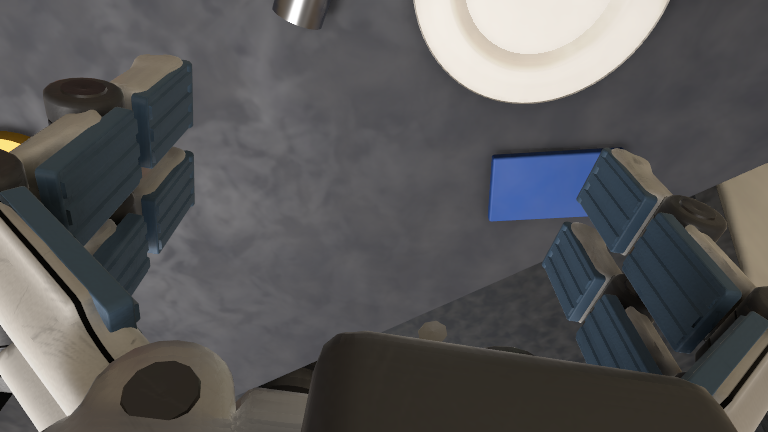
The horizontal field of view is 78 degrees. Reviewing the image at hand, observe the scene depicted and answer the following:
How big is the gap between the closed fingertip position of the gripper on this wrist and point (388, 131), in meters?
0.214

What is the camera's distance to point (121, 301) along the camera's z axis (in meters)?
0.061

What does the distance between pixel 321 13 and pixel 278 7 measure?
2.5cm

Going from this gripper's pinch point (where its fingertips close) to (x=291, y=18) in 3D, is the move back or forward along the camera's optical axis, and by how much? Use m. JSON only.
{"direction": "forward", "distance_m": 0.132}

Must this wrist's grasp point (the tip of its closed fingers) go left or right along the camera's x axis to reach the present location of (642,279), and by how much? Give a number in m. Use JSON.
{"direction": "right", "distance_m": 0.061}

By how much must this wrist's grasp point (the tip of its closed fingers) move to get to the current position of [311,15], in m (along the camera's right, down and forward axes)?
(-0.045, -0.107, 0.133)

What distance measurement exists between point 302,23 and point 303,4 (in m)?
0.011

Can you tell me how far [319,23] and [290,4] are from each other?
2.1 cm

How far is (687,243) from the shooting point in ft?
0.344

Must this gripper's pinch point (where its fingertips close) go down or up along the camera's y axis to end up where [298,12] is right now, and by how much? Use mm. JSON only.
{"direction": "up", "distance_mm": 107}

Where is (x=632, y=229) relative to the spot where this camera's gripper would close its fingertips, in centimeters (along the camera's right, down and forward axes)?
(6.4, 1.6, -2.3)

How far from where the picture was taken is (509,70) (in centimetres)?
31.9

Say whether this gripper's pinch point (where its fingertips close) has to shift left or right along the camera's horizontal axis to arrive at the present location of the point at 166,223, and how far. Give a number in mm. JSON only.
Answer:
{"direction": "left", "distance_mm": 62}

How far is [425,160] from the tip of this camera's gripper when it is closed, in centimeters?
22.6

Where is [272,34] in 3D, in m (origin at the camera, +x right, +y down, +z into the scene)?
(-0.075, -0.121, 0.317)

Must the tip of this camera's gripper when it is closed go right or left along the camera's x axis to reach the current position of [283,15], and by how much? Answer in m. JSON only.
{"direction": "left", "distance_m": 0.062}

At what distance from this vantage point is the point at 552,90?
0.326 meters

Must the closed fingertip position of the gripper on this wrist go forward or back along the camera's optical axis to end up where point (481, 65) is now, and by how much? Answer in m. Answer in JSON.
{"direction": "forward", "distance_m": 0.167}

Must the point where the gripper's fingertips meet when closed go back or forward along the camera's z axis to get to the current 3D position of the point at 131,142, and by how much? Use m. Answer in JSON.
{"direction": "back", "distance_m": 0.046}

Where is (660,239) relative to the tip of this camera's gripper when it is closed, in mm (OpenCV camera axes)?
(63, 18, -37)
